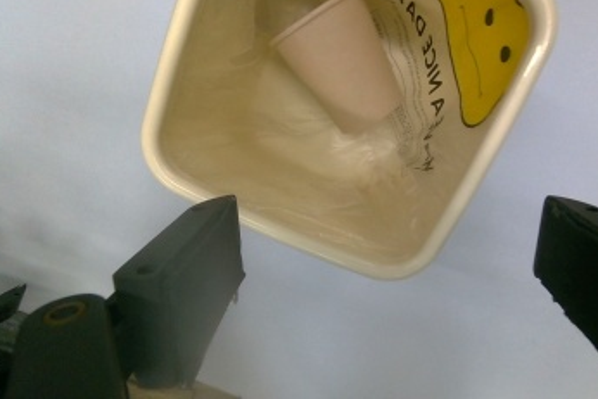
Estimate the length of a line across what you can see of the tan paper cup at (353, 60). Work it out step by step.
Physical size ≈ 5.4 cm
Opposite edges: (311, 89), (380, 43)
Apparent size = sqrt((380 - 311)^2 + (89 - 43)^2) = 83 px
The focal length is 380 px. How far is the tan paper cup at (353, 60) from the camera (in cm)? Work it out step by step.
Depth = focal length * physical size / apparent size = 380 * 5.4 / 83 = 24.7 cm
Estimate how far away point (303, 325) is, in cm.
35.8
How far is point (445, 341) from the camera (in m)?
0.358
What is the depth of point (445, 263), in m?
0.341
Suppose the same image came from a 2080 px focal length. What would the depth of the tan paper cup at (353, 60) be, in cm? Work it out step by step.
Depth = focal length * physical size / apparent size = 2080 * 5.4 / 83 = 135.3 cm
